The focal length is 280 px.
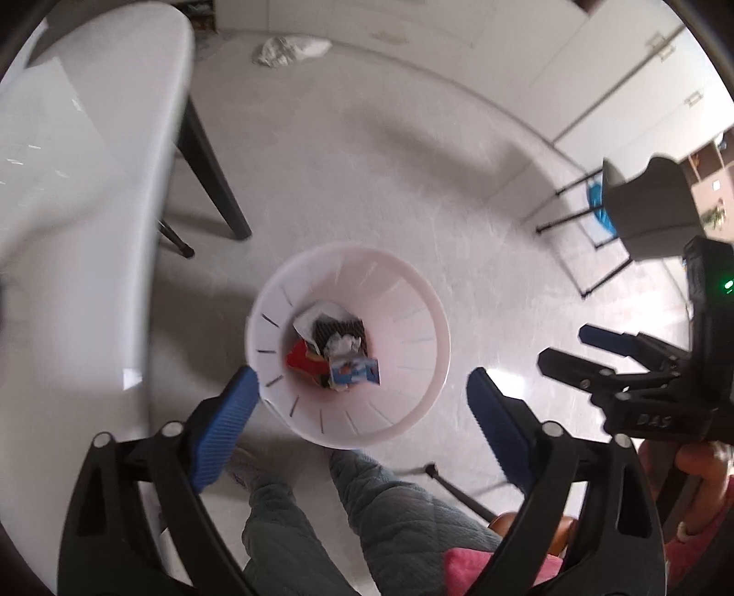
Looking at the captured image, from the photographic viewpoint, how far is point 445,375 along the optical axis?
34.1 centimetres

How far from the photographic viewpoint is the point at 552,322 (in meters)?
1.078

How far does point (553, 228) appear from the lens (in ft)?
3.978

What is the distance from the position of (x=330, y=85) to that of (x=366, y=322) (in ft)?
3.917

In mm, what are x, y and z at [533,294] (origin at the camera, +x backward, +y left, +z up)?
(-1075, -739, 19)

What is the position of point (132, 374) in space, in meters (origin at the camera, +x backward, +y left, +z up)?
(-0.084, 0.094, -0.031)

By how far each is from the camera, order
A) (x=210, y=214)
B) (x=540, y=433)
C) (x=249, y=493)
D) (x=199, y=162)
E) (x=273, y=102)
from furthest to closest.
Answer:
(x=273, y=102) → (x=210, y=214) → (x=249, y=493) → (x=199, y=162) → (x=540, y=433)

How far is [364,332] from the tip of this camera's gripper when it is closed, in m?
0.428

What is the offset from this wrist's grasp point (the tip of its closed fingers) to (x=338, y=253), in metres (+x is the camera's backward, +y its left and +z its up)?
(-0.228, 0.031, 0.093)

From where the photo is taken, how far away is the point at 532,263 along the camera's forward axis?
43.69 inches

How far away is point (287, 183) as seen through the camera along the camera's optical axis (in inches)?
36.09

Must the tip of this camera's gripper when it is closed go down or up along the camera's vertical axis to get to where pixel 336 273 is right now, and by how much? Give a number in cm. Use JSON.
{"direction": "up", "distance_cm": 7.2}

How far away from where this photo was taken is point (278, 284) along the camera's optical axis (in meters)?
0.332

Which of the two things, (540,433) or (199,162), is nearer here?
(540,433)

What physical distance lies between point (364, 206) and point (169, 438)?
97.3 cm

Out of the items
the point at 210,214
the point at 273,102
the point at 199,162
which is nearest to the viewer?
the point at 199,162

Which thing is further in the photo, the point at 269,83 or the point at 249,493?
the point at 269,83

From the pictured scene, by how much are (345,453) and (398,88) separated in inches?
62.74

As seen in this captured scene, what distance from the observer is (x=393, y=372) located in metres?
0.456

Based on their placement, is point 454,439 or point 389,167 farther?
point 389,167

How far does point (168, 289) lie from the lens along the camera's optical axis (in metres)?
0.754

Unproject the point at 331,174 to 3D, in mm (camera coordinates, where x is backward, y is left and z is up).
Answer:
(-961, 116, 453)

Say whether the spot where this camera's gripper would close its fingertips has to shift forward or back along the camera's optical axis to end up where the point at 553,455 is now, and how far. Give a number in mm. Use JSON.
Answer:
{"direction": "back", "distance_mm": 73}

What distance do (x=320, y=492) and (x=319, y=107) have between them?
4.849ft

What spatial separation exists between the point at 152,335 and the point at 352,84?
1380 millimetres

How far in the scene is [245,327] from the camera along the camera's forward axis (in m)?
0.791

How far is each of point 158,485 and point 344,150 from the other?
1141 millimetres
